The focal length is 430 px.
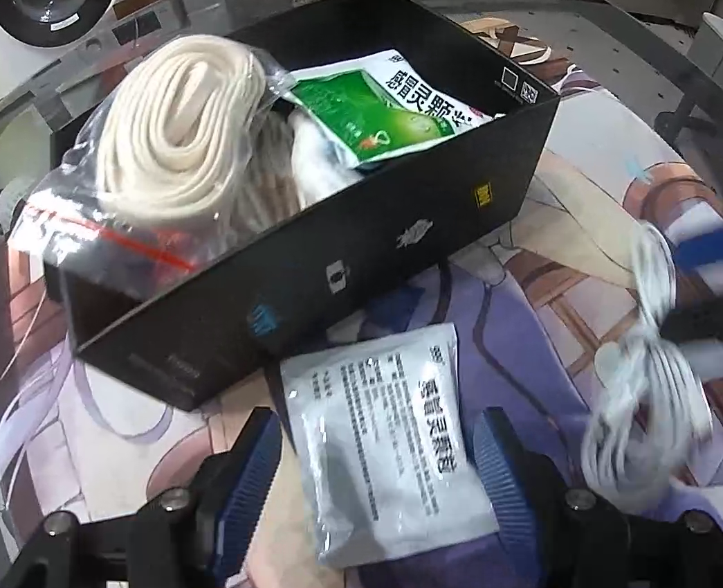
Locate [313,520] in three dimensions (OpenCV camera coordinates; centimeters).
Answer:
(-1.8, 8.2, 13.8)

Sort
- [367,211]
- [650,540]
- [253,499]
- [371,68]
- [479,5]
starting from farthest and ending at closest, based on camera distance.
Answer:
[479,5], [371,68], [367,211], [253,499], [650,540]

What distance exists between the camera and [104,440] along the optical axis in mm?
155

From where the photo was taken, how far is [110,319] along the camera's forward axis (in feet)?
0.364

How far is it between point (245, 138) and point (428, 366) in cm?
10.7

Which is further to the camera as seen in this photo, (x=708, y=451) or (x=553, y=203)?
(x=553, y=203)

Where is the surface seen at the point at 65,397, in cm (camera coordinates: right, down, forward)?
(-14.3, 4.8, 16.5)

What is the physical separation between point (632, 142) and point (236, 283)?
0.241m

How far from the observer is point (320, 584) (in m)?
0.128

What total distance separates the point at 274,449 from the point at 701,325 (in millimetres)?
154

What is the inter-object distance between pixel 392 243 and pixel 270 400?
0.076 metres

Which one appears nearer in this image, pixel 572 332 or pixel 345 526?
pixel 345 526

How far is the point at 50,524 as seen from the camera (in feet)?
0.198

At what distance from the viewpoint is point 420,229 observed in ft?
0.489

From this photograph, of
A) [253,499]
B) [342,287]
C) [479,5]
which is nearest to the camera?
[253,499]

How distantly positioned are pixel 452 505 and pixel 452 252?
4.09 inches

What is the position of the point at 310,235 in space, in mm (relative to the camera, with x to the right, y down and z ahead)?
(-14, -16, 117)

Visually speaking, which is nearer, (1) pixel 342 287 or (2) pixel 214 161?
(2) pixel 214 161

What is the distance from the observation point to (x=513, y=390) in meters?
0.155

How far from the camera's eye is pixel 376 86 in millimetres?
168

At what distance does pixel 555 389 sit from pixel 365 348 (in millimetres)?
78

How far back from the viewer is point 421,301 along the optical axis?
0.573ft

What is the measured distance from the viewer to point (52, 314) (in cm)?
18.6
